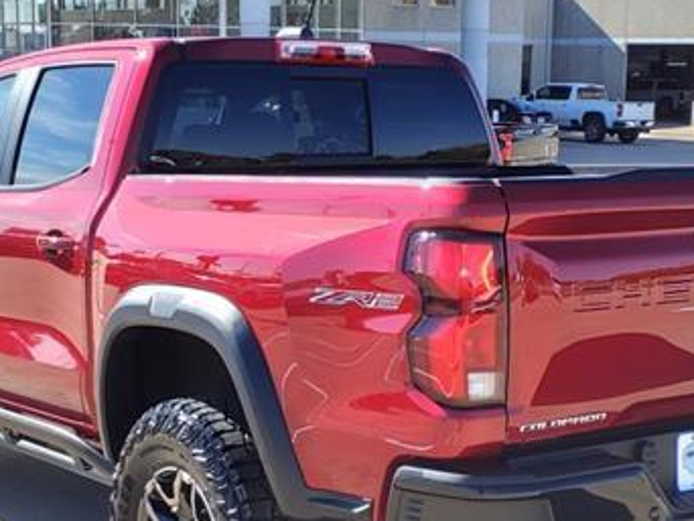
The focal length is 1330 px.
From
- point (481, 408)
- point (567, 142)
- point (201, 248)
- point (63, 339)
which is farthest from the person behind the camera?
point (567, 142)

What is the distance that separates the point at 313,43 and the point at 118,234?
46.1 inches

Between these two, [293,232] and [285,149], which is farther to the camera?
[285,149]

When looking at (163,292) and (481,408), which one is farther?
(163,292)

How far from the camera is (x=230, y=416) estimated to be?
4.16 meters

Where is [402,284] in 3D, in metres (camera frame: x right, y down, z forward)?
(0.14, 0.06, 3.31)

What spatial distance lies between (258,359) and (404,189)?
0.70m

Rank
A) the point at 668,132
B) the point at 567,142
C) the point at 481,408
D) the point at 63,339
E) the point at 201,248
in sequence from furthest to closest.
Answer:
1. the point at 668,132
2. the point at 567,142
3. the point at 63,339
4. the point at 201,248
5. the point at 481,408

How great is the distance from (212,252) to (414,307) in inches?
33.3

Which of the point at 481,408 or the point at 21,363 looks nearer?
the point at 481,408

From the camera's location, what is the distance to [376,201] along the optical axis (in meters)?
3.42

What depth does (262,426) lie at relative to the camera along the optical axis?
3650 mm

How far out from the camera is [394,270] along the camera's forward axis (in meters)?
3.32

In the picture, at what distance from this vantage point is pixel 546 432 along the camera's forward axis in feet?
11.1

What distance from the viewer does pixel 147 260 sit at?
163 inches

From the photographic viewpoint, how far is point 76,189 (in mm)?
4627

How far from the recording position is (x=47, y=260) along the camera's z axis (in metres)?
4.68

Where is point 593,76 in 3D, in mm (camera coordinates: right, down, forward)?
(10956, -8203, 59060)

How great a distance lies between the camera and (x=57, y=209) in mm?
4666

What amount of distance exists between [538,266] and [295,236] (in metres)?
0.71

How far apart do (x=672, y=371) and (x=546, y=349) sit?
1.52ft

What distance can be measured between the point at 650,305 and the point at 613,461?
421mm

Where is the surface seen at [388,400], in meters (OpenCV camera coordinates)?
(0.11, 0.35, 3.35)
